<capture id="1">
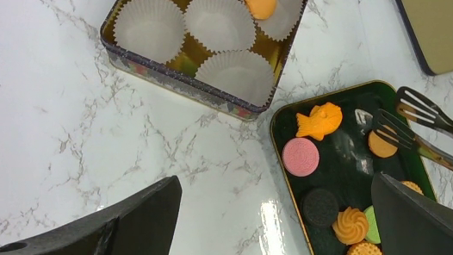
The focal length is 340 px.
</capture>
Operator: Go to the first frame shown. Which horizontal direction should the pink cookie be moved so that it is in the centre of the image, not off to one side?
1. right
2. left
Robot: 2
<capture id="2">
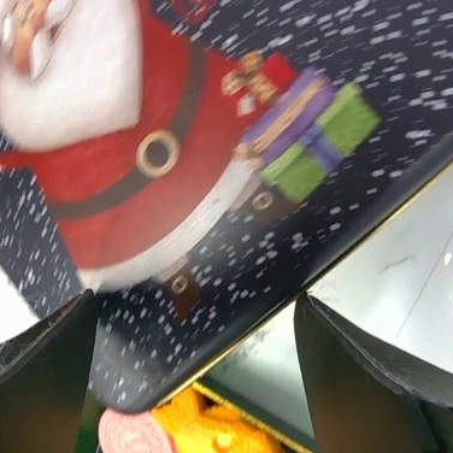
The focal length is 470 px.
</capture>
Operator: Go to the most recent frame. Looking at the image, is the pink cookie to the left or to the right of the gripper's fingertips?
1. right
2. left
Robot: 2
